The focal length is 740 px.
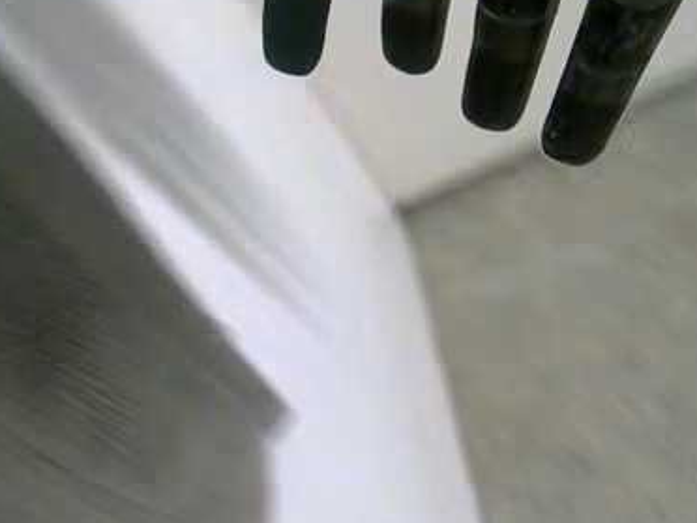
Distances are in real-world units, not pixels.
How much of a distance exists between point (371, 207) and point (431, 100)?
0.12 m

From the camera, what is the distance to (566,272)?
765 mm

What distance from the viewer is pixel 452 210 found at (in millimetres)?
876

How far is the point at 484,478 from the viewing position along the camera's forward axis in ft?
2.23

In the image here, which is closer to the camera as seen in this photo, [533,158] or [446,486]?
[446,486]

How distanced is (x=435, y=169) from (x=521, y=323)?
0.674 ft

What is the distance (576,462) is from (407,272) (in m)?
0.26

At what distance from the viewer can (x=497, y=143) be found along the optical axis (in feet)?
2.77

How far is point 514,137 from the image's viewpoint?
0.84 metres

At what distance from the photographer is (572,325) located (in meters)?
0.73

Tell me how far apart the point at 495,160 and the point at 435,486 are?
0.41m

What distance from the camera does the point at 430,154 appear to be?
2.737 ft

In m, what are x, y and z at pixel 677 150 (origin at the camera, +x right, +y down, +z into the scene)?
(0.326, -0.108, 0.785)

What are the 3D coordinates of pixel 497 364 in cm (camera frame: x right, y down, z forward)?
(14.6, 10.3, 74.3)

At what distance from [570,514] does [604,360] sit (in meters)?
0.14

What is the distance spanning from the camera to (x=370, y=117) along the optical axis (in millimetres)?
781

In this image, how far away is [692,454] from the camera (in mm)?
620

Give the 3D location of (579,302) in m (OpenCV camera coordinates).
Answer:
(0.222, 0.041, 0.740)

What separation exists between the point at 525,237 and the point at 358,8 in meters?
0.29
